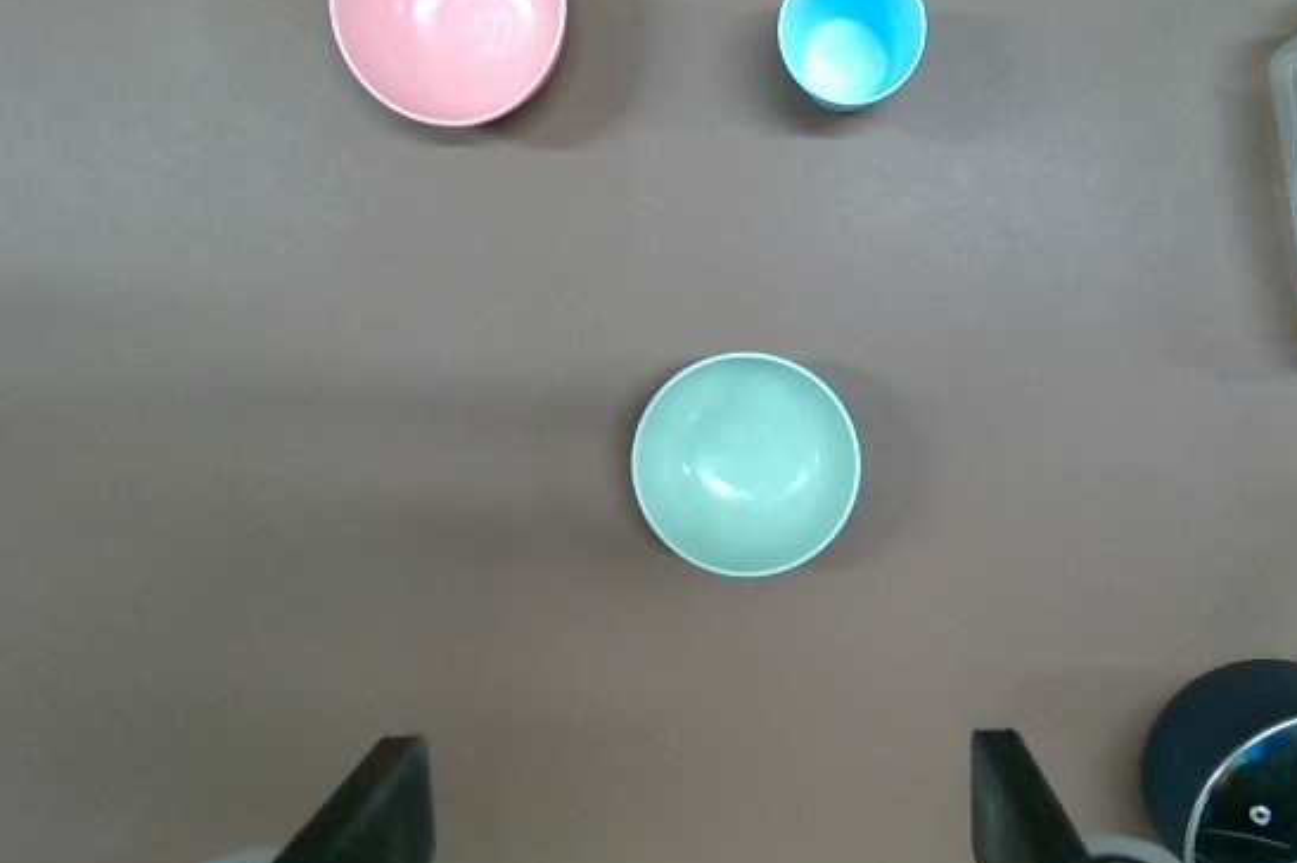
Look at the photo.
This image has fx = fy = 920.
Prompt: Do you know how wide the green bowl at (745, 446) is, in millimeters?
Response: About 140 millimeters across.

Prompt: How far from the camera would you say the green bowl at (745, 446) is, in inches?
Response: Roughly 22.8 inches.

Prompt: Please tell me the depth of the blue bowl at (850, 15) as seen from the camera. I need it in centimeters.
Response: The blue bowl at (850, 15) sits about 54.4 centimeters away.

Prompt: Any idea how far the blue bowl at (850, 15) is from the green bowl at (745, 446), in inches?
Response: Roughly 10.6 inches in a straight line.

